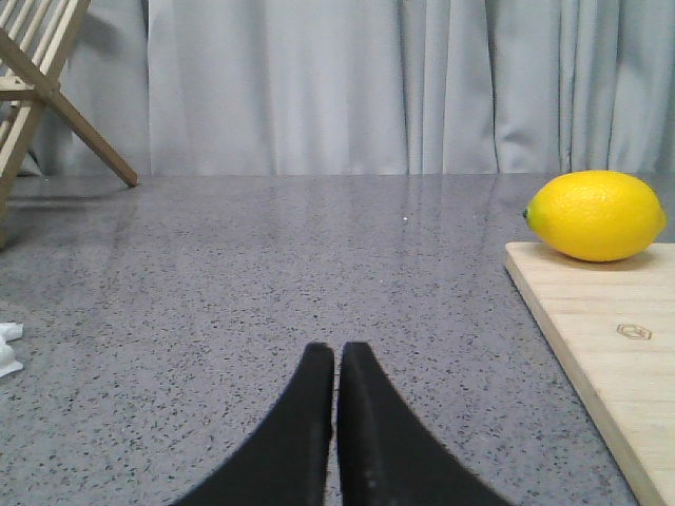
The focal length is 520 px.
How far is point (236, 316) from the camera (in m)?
0.350
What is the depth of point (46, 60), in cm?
53.2
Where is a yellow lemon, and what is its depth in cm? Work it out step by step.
Location: (596, 216)
Opposite edges: (595, 170), (595, 261)
Apparent size = 261 - 170 = 91 px
Physical size ≈ 6.4 cm
Depth = focal length * physical size / apparent size = 520 * 6.4 / 91 = 36.6 cm
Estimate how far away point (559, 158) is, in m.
0.709
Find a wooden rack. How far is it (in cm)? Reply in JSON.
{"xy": [36, 85], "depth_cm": 49.5}
